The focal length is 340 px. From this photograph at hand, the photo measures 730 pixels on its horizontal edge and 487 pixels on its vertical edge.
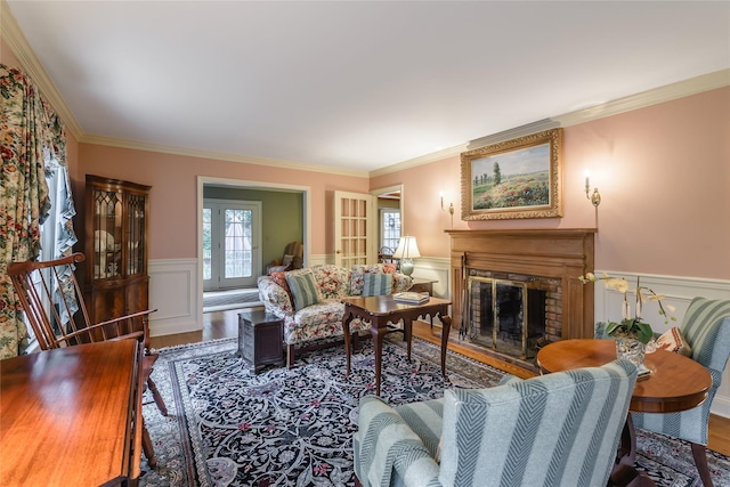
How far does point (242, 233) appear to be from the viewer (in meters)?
8.41

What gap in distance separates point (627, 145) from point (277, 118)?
3.23 m

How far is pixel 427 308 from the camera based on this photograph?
303 centimetres

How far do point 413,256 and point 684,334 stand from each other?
124 inches

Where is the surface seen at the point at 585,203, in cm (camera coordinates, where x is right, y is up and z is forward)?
(214, 39, 331)

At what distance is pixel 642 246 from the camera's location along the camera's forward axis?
115 inches

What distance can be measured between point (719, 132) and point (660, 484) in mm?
2424

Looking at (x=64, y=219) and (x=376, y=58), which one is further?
(x=64, y=219)

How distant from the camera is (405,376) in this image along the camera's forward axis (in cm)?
304

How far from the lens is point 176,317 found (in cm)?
452

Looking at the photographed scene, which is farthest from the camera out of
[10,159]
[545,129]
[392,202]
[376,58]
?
[392,202]

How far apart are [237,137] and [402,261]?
2738 mm

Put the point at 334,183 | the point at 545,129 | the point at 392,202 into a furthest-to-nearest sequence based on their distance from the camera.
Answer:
1. the point at 392,202
2. the point at 334,183
3. the point at 545,129

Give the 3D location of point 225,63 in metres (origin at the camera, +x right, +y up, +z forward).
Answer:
(-0.97, 1.25, 2.36)

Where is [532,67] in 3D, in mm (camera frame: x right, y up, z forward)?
(1192, 1253, 2434)

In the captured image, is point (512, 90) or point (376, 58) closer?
point (376, 58)

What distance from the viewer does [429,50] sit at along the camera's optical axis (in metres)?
2.21

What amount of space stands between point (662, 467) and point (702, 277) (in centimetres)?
150

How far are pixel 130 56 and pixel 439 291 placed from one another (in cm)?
415

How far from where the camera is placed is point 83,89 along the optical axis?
2777 millimetres

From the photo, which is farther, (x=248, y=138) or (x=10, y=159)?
(x=248, y=138)

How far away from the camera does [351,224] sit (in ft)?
19.4

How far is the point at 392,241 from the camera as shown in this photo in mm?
9195
